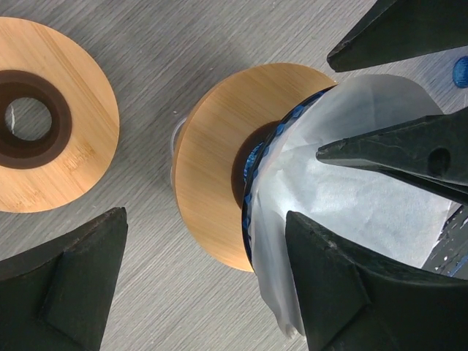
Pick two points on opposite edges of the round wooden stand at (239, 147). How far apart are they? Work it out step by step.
Real size ≈ 10.2 cm
Opposite edges: (197, 241), (277, 64)
Apparent size = sqrt((277 - 197)^2 + (241 - 64)^2) = 194 px
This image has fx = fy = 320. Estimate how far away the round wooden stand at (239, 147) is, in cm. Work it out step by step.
Depth = focal length * real size / apparent size = 320 * 10.2 / 194 = 16.8 cm
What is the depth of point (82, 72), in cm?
19.9
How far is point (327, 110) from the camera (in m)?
0.121
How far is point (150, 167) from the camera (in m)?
0.251
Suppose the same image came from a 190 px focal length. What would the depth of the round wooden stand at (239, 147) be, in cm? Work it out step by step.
Depth = focal length * real size / apparent size = 190 * 10.2 / 194 = 10.0 cm
